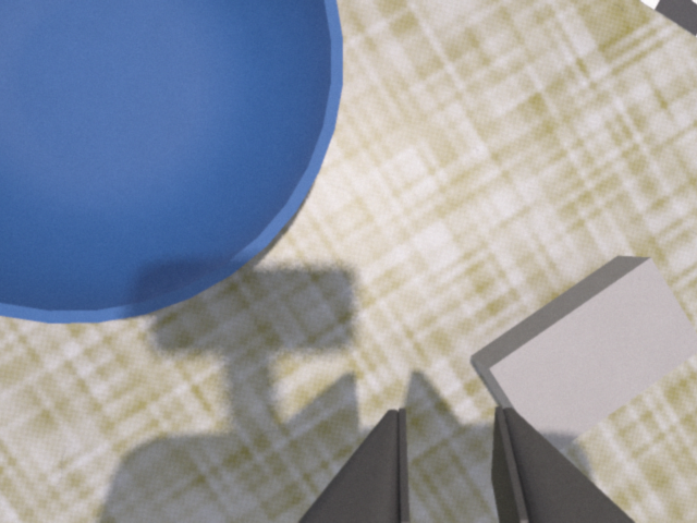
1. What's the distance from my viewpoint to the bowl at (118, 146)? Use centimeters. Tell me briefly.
Maybe 20.8 cm.
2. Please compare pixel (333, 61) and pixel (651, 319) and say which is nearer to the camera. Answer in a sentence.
Pixel (333, 61) is nearer.
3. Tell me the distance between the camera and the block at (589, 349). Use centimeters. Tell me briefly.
Maybe 20.2 cm.
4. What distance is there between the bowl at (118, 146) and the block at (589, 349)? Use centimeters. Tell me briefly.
About 14.7 cm apart.
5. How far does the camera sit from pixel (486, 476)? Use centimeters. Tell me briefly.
Roughly 22.4 cm from the viewpoint.
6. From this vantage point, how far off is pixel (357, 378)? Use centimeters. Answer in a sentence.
It's roughly 21.9 cm from the lens.
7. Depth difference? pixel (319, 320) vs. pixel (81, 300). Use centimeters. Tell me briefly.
By about 3.8 cm.
